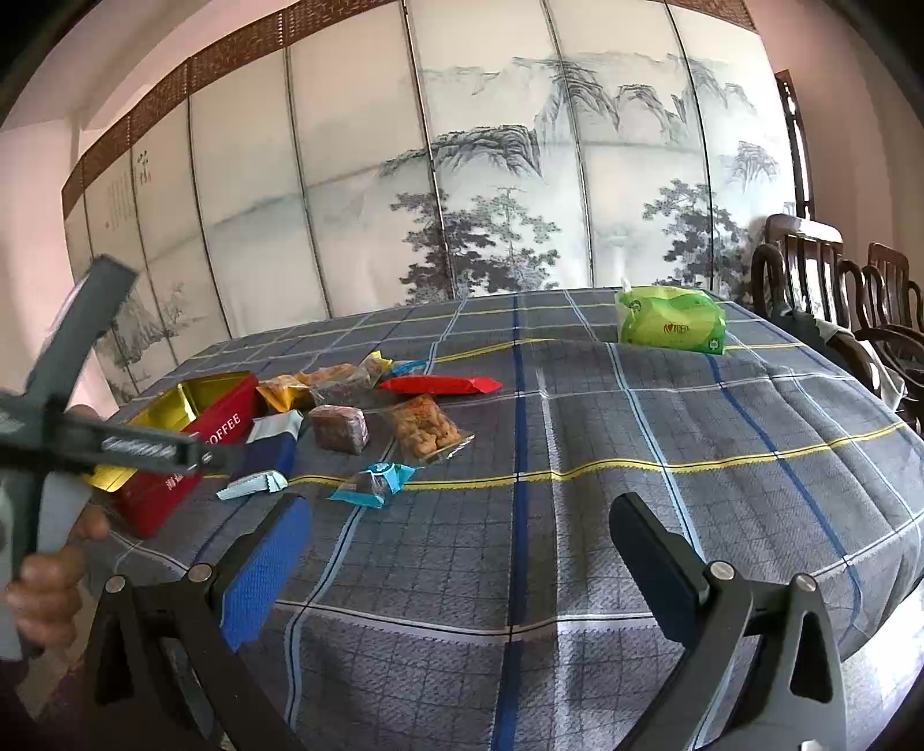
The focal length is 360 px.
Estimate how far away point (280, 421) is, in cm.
32.9
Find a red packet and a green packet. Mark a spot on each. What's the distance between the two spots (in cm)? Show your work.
Red packet: pixel (405, 384), depth ~ 35.2 cm
Green packet: pixel (656, 316), depth ~ 35.8 cm
Offset in the image plane ~ 28.8 cm
Depth offset = 35.8 - 35.2 = 0.6 cm
Distance = sqrt(offset in the image plane**2 + depth offset**2) = sqrt(28.8**2 + 0.6**2) = 28.8 cm
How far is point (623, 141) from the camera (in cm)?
88.5
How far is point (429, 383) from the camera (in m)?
0.346
